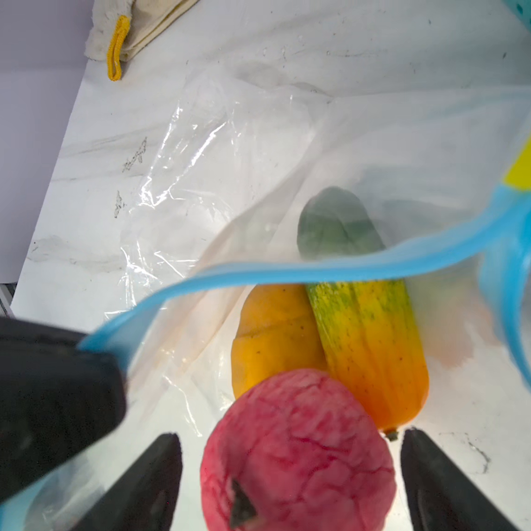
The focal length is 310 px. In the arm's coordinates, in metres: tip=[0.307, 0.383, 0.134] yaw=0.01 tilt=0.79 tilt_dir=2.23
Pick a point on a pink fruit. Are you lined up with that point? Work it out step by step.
Pink fruit: at (297, 458)
Spot straight below the gripper: (295, 439)
Gap right in the picture: about 0.002 m
Gap up in the picture: about -0.005 m
Picture right, in the arm's axes = (cos(yaw), sin(yaw)) = (cos(0.01), sin(0.01)) = (1.000, 0.010)
Picture up, in the arm's axes = (-sin(yaw), cos(yaw)) = (-0.010, 1.000)
Move = gap right * picture right + gap up * picture up = 0.002 * (1.000, 0.010) + (-0.005) * (-0.010, 1.000) = (0.002, -0.005) m
Target = tip + move = (0.307, 0.383) + (0.002, -0.005) = (0.309, 0.378) m
Length of the move = sqrt(0.002^2 + (-0.005)^2) = 0.005 m
Lined up (within 0.02 m)? 0.005 < 0.02, so yes
